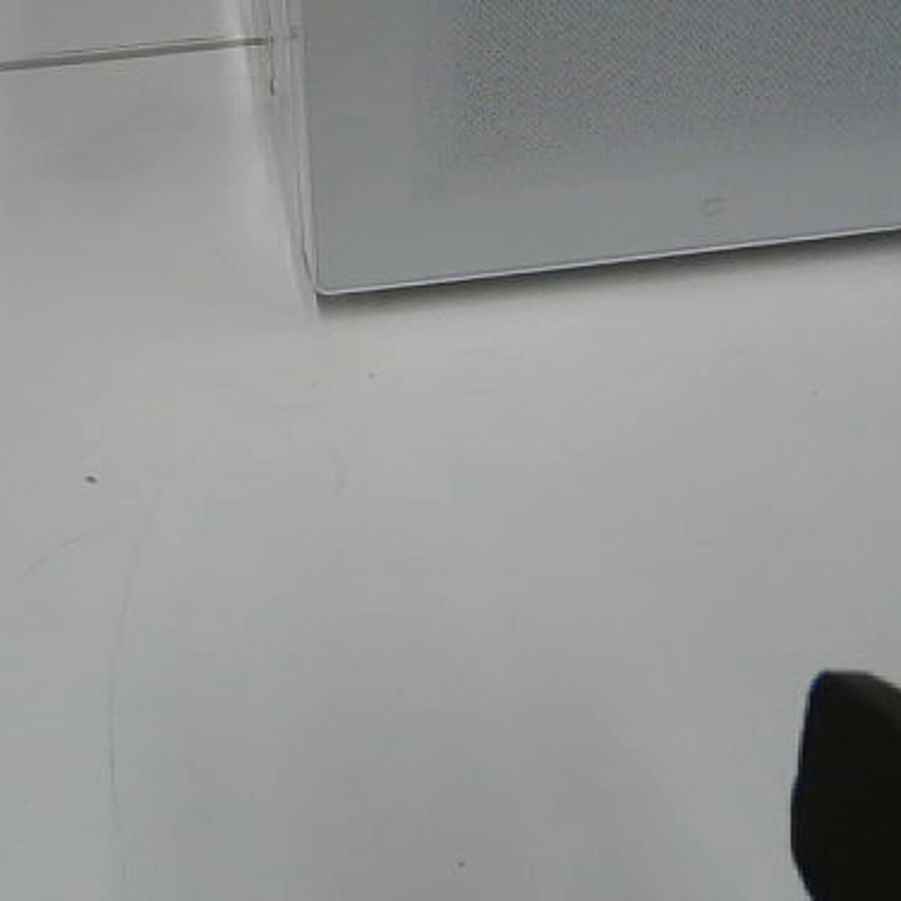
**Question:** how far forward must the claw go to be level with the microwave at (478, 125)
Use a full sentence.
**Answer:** Projected onto the approach axis, the distance from the fingertips to the microwave at (478, 125) comes to 0.381 meters.

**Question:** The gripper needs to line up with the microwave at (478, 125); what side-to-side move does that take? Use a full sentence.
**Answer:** Lining my fingers up with the microwave at (478, 125) takes a sideways move of 0.065 meters to the right.

